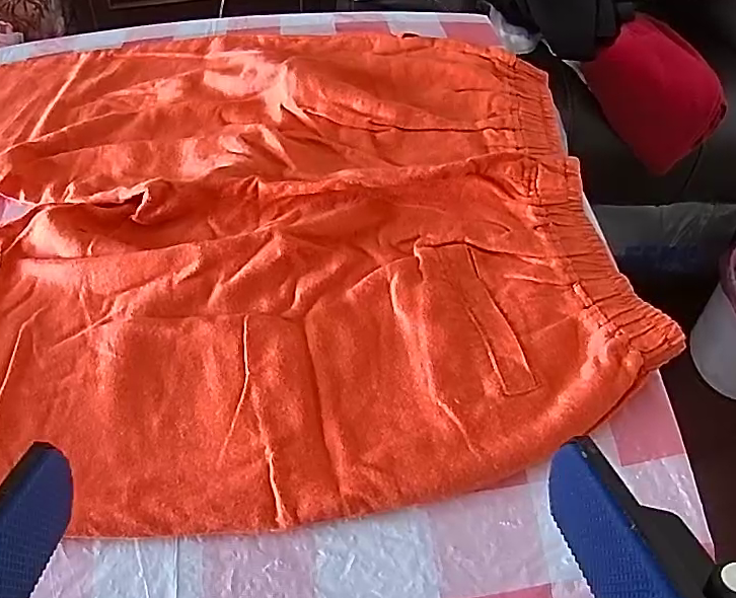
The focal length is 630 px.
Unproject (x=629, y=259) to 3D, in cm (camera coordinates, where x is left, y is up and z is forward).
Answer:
(-47.0, 6.7, 105.7)

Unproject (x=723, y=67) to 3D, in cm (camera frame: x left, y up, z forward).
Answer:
(-59.3, 37.1, 86.0)

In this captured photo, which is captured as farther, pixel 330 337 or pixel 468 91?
pixel 468 91

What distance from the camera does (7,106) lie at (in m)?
0.53

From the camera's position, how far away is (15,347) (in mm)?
350

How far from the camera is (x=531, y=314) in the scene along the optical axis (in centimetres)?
37.4

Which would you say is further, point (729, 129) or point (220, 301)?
point (729, 129)

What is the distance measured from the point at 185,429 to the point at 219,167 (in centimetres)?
19.4

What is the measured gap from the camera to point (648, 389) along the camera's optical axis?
356mm

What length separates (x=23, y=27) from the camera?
0.99 meters

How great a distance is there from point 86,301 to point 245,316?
0.11 metres

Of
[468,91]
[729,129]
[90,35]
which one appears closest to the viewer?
[468,91]

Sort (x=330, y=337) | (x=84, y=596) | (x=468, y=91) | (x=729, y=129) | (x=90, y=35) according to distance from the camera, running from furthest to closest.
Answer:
(x=729, y=129), (x=90, y=35), (x=468, y=91), (x=330, y=337), (x=84, y=596)

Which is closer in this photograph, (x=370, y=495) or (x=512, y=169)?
(x=370, y=495)

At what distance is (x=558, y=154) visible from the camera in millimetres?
472

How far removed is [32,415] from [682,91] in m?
0.83

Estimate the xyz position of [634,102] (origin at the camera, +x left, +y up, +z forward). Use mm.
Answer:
(-370, 264, 777)

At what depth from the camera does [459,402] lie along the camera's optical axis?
0.33 meters

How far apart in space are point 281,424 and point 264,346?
2.04 inches

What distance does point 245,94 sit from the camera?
0.51 meters

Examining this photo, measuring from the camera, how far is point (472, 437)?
0.32 m

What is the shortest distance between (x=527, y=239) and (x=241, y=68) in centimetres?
29.6

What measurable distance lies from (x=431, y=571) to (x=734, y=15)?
1.04 metres
